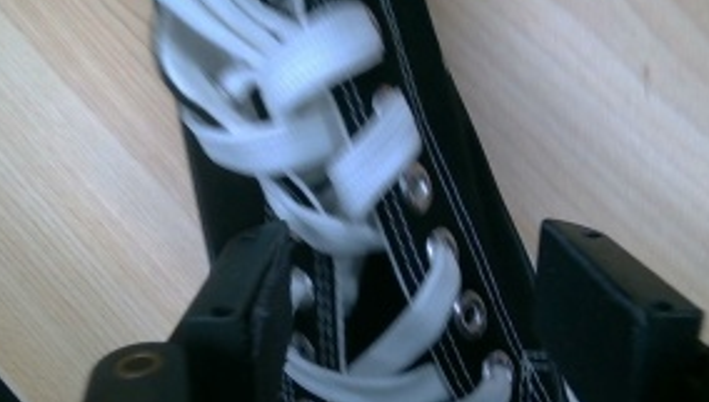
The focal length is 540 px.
Along the viewing direction, how far away is the sneaker at 390,111? Use a full sentence. Don't guess: give 'absent' if it isn't shown.
The sneaker at 390,111 is at a depth of 13 cm.
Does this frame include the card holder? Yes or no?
No
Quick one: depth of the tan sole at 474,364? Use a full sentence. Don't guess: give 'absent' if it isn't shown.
absent
Judging by depth only, is the spot at 235,193 nearer to the viewer than the spot at 81,235? Yes or no?
Yes
